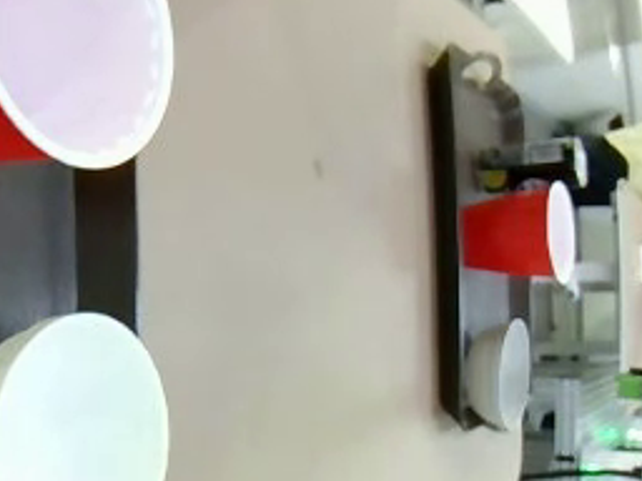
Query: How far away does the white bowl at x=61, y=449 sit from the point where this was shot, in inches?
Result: 14.1 inches from the camera.
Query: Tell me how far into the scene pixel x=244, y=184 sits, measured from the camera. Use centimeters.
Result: Approximately 61.0 centimeters.
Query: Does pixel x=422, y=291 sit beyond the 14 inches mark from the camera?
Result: Yep
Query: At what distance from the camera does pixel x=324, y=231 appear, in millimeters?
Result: The camera is 709 millimeters from pixel x=324, y=231.
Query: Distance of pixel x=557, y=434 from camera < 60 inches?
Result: Nope
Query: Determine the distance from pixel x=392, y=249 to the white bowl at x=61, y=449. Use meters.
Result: It's about 0.501 meters.
